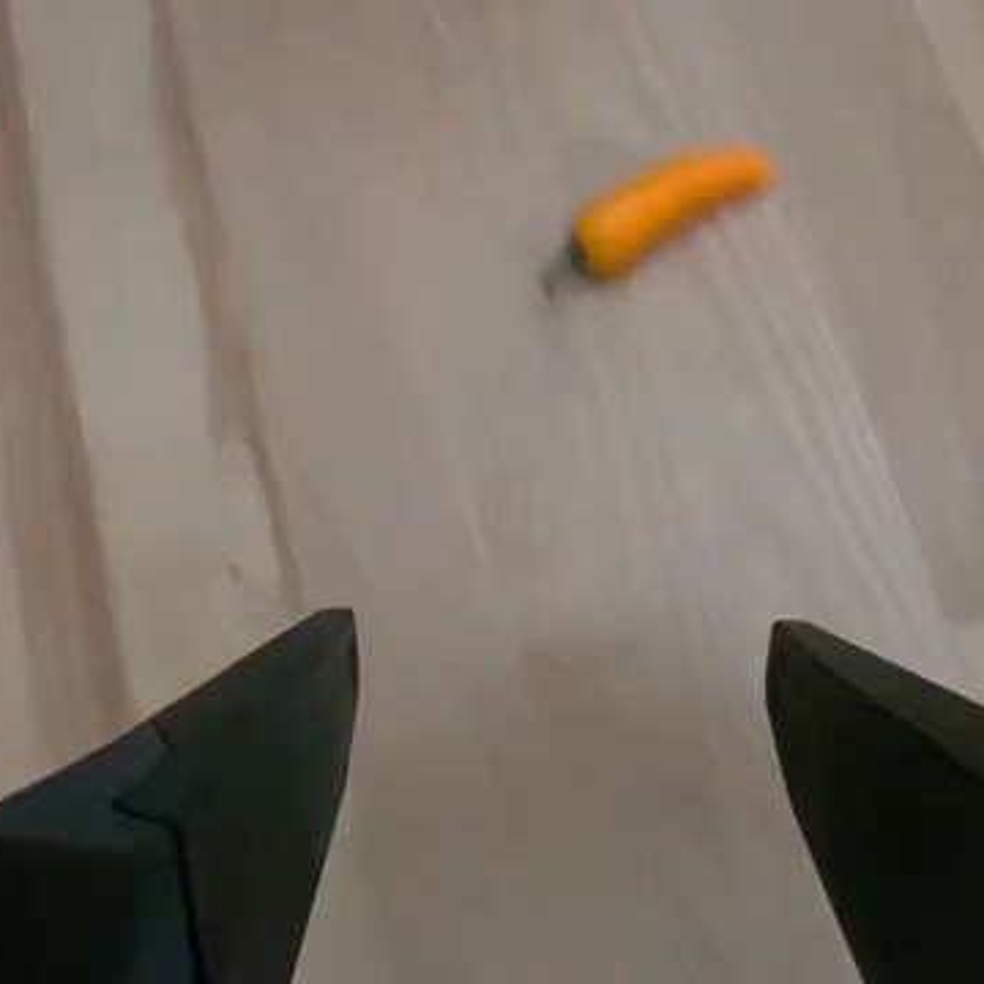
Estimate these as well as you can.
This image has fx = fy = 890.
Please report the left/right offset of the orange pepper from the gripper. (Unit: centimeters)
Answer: 3.0 right
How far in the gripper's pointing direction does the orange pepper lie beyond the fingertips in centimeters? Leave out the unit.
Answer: 12.2
